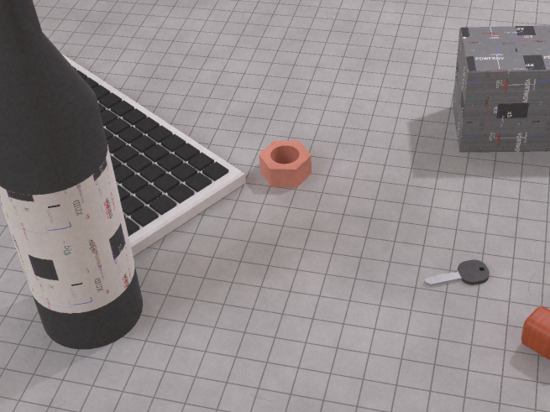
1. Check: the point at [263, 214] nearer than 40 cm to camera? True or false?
False
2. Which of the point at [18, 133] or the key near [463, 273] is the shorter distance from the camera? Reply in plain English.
Comparing the point at [18, 133] and the key near [463, 273], the smaller distance from the camera belongs to the point at [18, 133].
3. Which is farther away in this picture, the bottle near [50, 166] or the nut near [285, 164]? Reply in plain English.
Of the pair the bottle near [50, 166] and the nut near [285, 164], the one farther out is the nut.
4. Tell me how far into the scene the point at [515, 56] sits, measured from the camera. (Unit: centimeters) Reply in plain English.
In camera coordinates, the point at [515, 56] has a depth of 75.4 cm.
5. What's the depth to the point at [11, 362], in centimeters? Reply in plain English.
The distance between the camera and the point at [11, 362] comes out to 65.4 cm.
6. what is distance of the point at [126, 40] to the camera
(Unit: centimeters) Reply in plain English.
Measured from the camera, the point at [126, 40] is 96.6 cm away.
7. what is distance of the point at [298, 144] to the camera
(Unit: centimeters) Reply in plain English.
Looking through the camera, the point at [298, 144] is about 78.7 cm away.
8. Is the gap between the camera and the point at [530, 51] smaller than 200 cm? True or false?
True
